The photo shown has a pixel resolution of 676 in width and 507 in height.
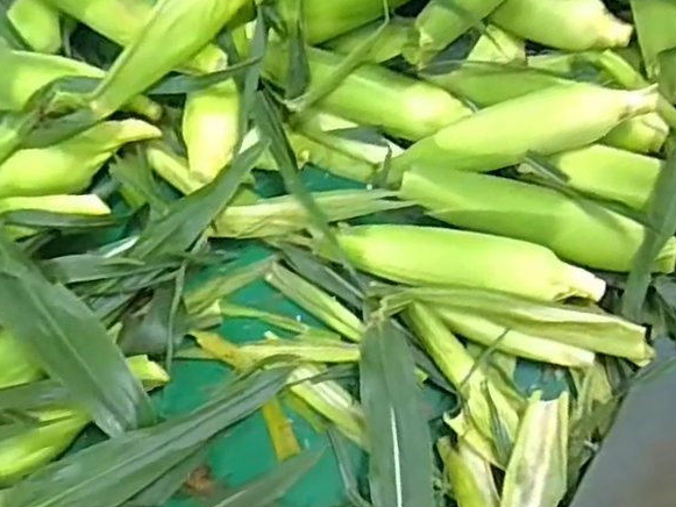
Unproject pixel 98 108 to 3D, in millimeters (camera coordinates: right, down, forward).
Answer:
(-196, -119, 595)

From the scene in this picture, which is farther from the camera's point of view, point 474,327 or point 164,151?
point 164,151

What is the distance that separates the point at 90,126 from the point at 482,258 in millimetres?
347

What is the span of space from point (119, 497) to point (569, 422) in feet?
1.11

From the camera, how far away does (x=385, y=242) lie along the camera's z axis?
0.59 meters

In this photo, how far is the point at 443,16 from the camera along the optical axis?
0.58m

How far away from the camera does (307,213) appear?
0.61 m

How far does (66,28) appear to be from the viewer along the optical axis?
0.72m

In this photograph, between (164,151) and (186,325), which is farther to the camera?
(164,151)

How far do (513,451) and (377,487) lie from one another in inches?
4.15

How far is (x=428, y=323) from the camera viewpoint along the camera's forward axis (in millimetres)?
553

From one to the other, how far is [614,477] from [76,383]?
40.4cm

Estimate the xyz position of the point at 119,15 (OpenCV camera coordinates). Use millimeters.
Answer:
(-198, -217, 659)

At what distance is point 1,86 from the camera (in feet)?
2.15

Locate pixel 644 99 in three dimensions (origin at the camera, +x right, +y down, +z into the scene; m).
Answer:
(0.249, -0.126, 0.547)

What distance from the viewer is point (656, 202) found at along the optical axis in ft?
1.80

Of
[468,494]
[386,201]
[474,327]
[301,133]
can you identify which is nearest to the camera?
[468,494]

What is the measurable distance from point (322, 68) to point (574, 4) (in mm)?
234

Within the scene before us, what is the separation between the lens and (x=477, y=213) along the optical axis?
23.37 inches

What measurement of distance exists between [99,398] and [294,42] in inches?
13.42

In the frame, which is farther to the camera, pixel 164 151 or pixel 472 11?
pixel 164 151

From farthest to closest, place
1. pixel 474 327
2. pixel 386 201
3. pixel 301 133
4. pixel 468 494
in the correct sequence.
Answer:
pixel 301 133 → pixel 386 201 → pixel 474 327 → pixel 468 494

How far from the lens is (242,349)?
0.59 meters
